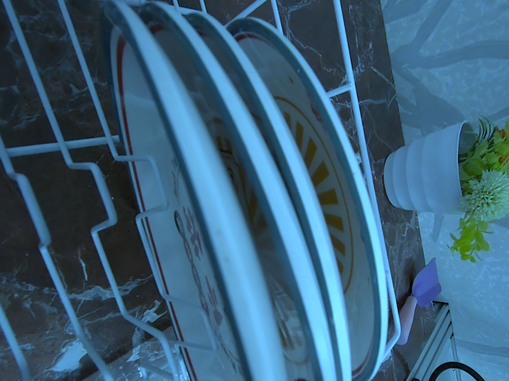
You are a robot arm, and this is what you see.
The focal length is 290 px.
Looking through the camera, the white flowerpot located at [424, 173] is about 42.5 centimeters away.
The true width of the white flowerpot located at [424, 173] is 11.3 centimeters.
